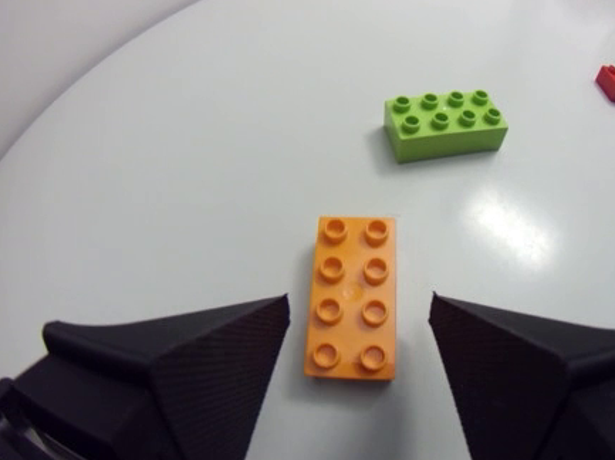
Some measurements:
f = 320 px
Would a hand coming straight in from the left edge of the frame pass the green brick seen at (x=449, y=124)'s horizontal position before reaching the long orange plastic brick seen at (x=351, y=325)'s?
no
Does a band rising from the image's bottom edge touch the green brick seen at (x=449, y=124) before it touches the long orange plastic brick seen at (x=351, y=325)?
no
To make the green brick seen at (x=449, y=124)'s bounding box enclose the long orange plastic brick seen at (x=351, y=325) as well, do you extend it on the right or left side?
left
If a grayscale depth render shows close things white and distant things black, which would be blacker, the long orange plastic brick seen at (x=351, y=325) or the green brick seen at (x=449, y=124)?
the green brick
